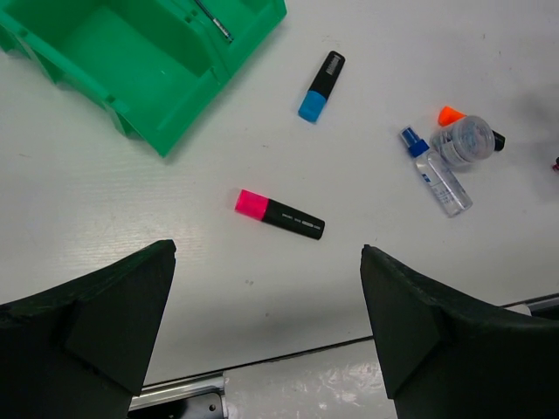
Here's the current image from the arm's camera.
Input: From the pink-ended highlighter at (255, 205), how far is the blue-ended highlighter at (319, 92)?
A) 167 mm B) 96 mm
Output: A
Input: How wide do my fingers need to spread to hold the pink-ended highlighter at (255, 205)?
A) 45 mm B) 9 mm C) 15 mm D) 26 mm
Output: D
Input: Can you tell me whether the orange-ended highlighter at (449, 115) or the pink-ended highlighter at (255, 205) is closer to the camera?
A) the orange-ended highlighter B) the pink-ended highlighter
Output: B
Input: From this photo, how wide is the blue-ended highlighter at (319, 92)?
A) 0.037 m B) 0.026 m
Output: B
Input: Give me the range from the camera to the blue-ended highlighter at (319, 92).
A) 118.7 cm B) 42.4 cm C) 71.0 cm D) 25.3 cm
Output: B
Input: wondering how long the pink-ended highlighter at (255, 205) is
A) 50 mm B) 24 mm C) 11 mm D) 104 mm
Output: D
